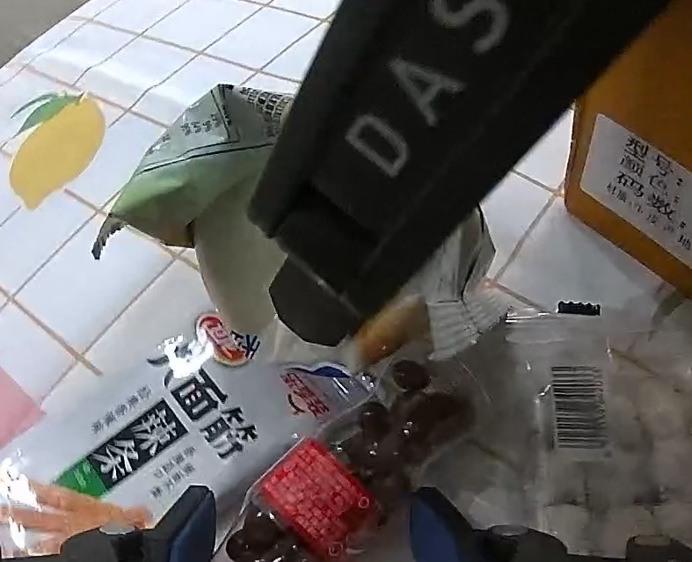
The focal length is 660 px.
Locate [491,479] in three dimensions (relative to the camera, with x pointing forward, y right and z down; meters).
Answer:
(0.167, 0.039, 0.053)

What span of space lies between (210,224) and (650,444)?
132 mm

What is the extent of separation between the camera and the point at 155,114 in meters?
0.277

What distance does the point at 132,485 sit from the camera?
168mm

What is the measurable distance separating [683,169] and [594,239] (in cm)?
5.1

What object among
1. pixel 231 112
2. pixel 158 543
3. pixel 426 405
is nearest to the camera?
pixel 158 543

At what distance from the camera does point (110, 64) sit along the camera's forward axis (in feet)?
1.014

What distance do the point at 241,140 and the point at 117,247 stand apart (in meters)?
0.116

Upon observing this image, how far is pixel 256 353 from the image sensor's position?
18.8 cm

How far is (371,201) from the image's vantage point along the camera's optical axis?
6.0 cm

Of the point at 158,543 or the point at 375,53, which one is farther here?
the point at 158,543

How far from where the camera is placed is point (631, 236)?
20.1cm

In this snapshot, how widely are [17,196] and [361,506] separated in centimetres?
20.9

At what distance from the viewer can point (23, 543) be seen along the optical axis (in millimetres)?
160

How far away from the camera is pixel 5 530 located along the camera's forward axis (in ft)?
0.535

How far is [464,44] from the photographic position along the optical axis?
1.82 inches

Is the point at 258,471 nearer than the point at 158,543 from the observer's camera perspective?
No

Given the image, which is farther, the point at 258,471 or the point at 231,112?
the point at 258,471

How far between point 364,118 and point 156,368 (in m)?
0.151

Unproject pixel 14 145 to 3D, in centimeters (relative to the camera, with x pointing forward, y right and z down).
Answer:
(28.2, -15.7, -6.8)

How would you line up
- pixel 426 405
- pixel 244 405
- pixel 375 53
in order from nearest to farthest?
1. pixel 375 53
2. pixel 426 405
3. pixel 244 405

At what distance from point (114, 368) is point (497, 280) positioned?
0.126 m

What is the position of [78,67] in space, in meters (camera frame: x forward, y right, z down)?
(0.313, -0.138, -0.115)
